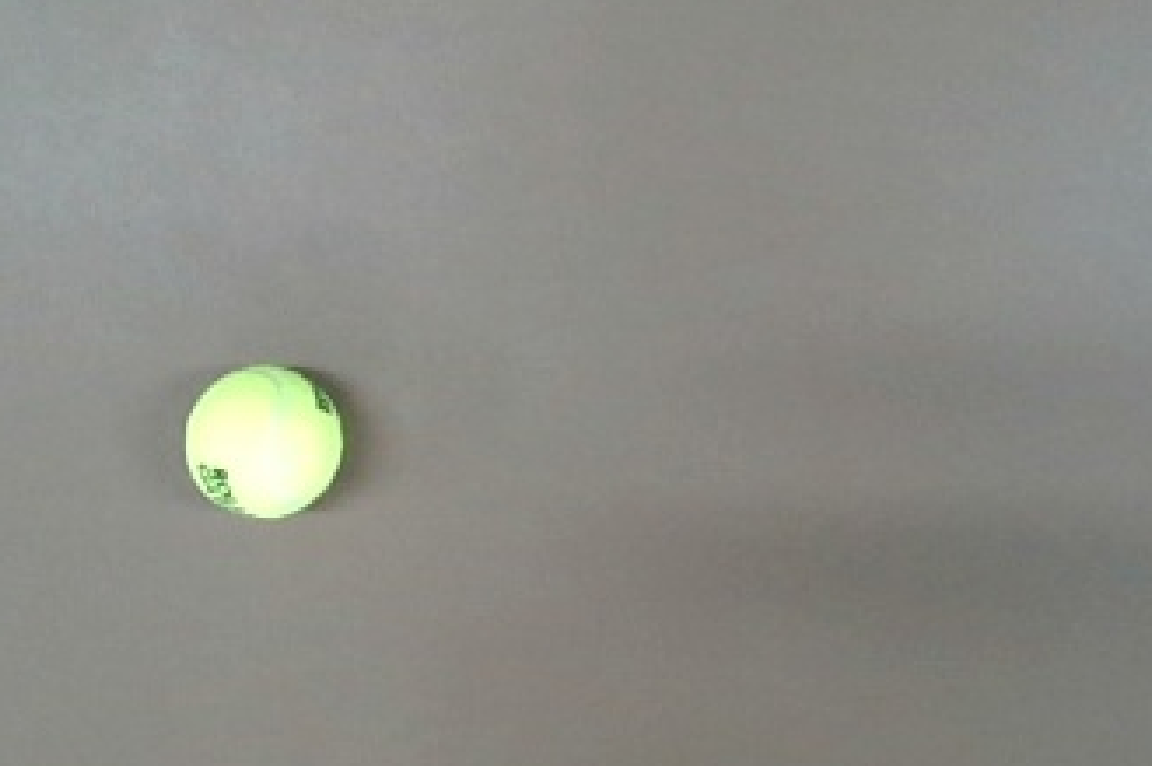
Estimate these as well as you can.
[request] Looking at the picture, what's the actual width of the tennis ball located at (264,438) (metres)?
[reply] 0.066 meters
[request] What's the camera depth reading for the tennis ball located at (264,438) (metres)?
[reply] 0.586 meters
